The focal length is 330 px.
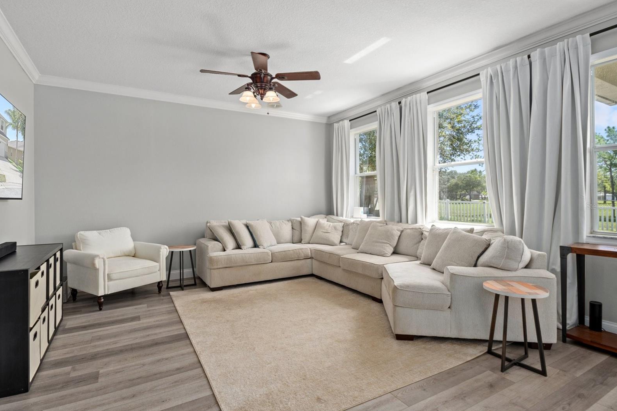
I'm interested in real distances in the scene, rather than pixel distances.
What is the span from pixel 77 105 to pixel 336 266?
13.8 ft

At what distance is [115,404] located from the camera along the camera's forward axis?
6.35ft

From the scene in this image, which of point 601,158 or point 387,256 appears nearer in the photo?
point 601,158

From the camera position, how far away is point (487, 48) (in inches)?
141

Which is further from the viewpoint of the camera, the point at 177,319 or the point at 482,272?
the point at 177,319

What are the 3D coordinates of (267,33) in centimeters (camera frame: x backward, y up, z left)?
(-318, 167, 39)

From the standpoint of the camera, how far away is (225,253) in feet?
14.9

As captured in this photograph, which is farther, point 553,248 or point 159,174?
point 159,174

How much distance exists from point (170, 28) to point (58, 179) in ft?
8.96

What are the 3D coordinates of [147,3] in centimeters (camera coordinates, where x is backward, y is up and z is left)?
(-269, 167, 133)

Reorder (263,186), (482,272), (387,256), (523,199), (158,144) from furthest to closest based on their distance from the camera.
(263,186) > (158,144) > (387,256) > (523,199) > (482,272)

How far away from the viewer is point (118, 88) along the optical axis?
4687 mm

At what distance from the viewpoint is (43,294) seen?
8.21 feet

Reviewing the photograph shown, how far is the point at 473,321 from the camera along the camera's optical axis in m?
2.71

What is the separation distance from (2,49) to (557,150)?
5.29 m

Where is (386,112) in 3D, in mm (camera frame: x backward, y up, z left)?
(-5074, 1447, -1220)

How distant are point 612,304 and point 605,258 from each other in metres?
0.40

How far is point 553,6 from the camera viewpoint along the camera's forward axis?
2.80m

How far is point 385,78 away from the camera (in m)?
4.45

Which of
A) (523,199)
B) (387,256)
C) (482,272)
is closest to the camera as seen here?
(482,272)

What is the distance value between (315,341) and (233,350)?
70 centimetres

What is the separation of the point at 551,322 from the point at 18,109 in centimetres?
543

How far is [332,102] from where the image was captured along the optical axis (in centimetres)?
558
